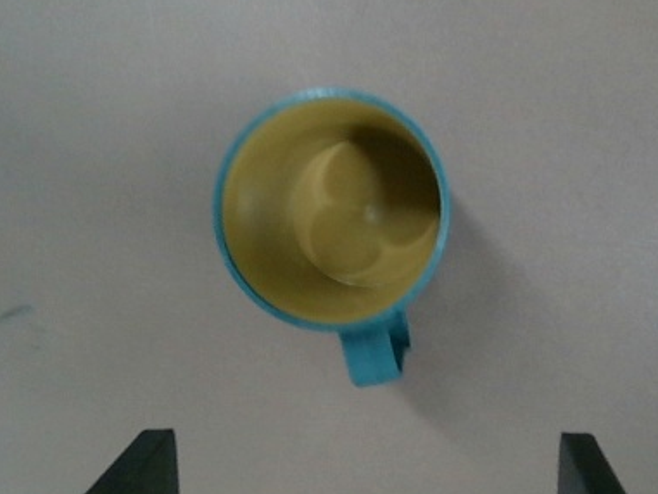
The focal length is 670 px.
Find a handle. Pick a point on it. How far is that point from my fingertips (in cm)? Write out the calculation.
Where the fingertips would meet: at (367, 472), depth ≈ 16.4 cm
Handle: at (375, 349), depth ≈ 24.7 cm
Ahead = object depth − fingertip depth = 24.7 − 16.4 = 8.3 cm
Right of the fingertips ≈ -0.2 cm
Down from the fingertips ≈ -1.4 cm
Total distance = √(ahead² + right² + down²) = √(8.3² + (-0.2)² + (-1.4)²) = 8.4 cm
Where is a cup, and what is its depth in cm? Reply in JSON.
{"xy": [332, 194], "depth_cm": 32.4}
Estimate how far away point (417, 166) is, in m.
0.320
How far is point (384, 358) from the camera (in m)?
0.247
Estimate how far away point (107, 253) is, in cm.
33.4
